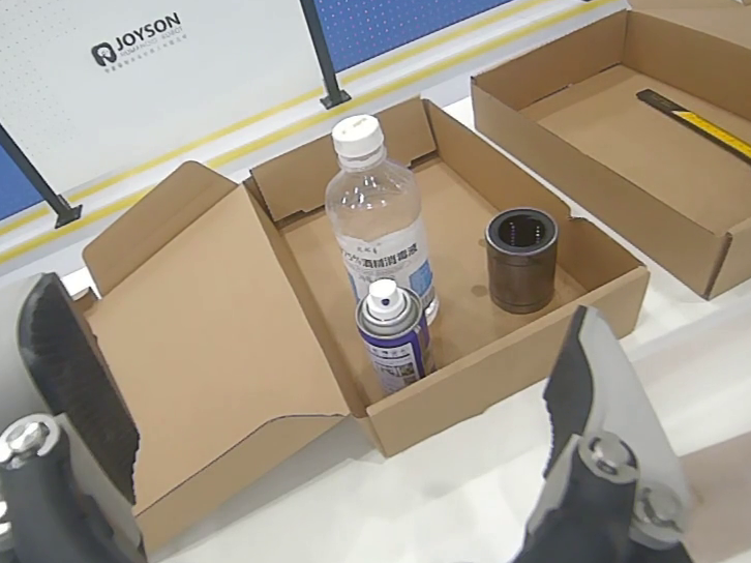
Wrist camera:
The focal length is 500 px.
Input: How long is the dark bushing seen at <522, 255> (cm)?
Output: ~8.2 centimeters.
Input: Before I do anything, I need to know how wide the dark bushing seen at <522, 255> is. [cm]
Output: ~4.8 centimeters.
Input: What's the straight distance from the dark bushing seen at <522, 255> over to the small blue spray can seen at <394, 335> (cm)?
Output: ~11.9 centimeters.
